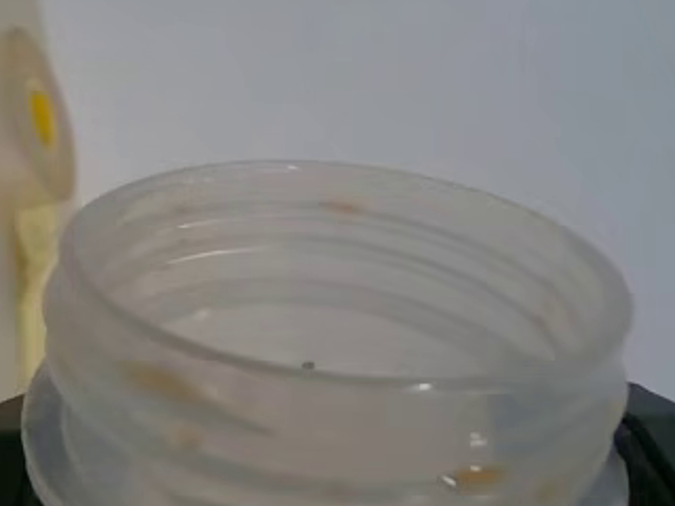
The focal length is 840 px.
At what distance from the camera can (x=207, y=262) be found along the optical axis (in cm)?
8.5

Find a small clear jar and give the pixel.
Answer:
[325,435]

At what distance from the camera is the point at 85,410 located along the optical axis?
68mm

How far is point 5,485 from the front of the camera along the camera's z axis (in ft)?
0.213

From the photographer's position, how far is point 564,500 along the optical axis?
7.2 cm

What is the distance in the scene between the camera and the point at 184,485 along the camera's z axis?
6.3cm
